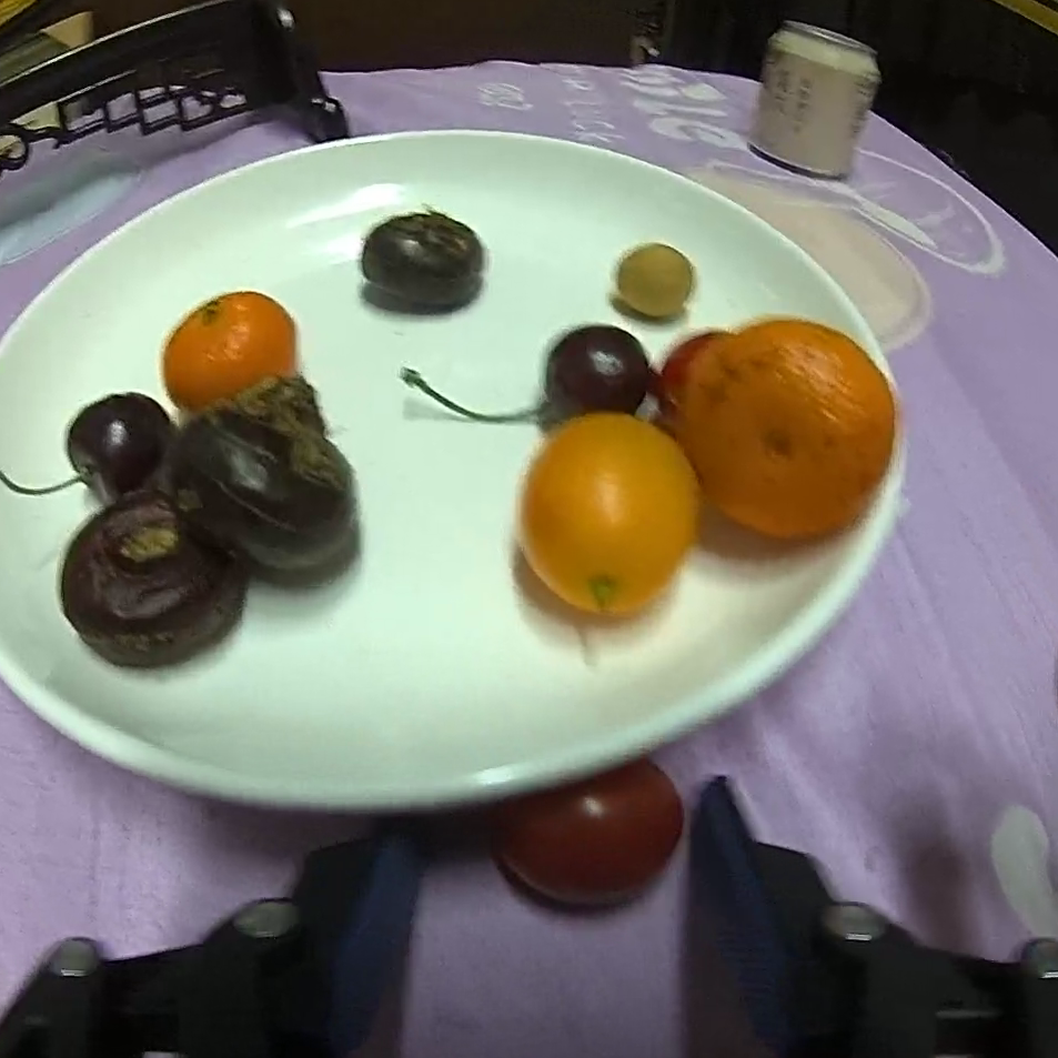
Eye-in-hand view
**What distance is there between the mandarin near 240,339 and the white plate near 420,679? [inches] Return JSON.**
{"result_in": 3.8}

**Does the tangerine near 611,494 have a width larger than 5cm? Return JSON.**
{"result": false}

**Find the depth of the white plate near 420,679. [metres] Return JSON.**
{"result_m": 0.132}

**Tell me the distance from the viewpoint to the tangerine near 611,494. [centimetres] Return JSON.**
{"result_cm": 12.0}

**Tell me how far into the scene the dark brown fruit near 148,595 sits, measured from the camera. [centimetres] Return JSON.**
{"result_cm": 11.2}

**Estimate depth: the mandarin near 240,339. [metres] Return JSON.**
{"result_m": 0.145}

